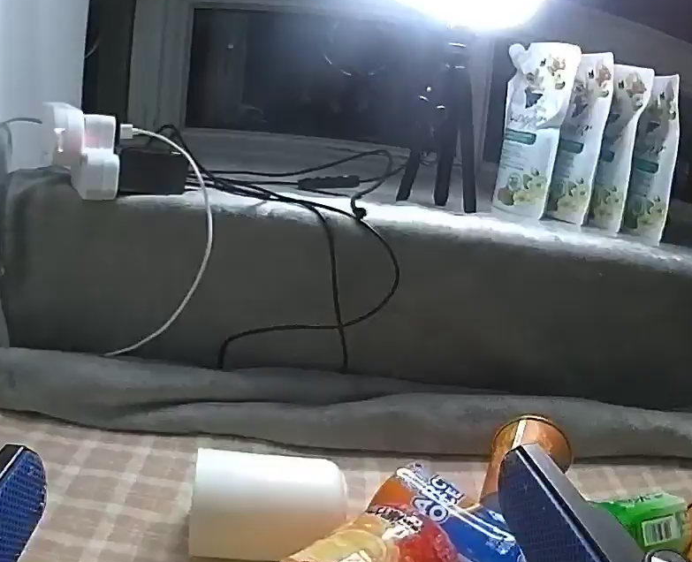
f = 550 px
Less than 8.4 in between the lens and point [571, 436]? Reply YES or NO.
NO.

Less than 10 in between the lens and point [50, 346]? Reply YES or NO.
NO.

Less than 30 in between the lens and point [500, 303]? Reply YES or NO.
YES.

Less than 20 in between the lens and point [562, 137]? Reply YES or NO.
NO.

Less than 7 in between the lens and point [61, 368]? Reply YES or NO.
NO.

